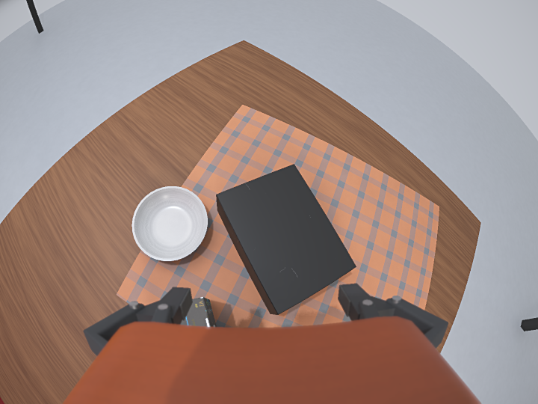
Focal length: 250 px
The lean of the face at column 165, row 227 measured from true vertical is 90 deg.
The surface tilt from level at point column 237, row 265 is 0 deg.
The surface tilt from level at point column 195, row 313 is 0 deg.
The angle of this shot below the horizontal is 64 deg.
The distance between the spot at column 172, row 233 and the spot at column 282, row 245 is 146 mm.
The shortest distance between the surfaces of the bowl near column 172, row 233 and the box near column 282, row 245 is 16 mm.
